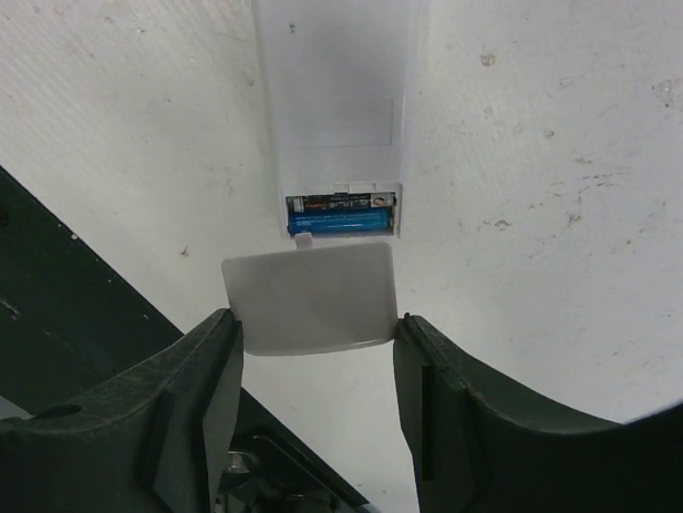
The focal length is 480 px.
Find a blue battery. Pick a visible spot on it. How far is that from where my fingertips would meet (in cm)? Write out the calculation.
Where the fingertips would meet: pixel (317, 317), depth ≈ 14.9 cm
Blue battery: pixel (349, 221), depth ≈ 20.7 cm
Forward = object depth - fingertip depth = 20.7 - 14.9 = 5.8 cm
Right of the fingertips ≈ 1.2 cm
Down from the fingertips ≈ -3.4 cm
Distance = sqrt(forward^2 + right^2 + down^2) = sqrt(5.8^2 + 1.2^2 + (-3.4)^2) = 6.8 cm
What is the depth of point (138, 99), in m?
0.185
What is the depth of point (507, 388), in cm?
8.5
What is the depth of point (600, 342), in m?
0.279
